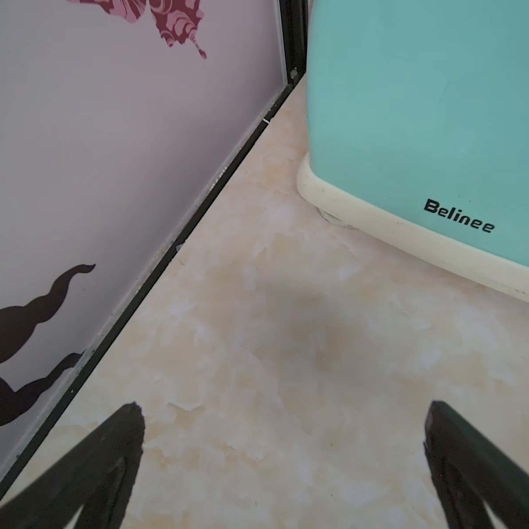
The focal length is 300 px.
In the left-right direction, the mint toaster is displaced from the claw by 10 centimetres to the right.
The camera sees the mint toaster at a depth of 13 centimetres.
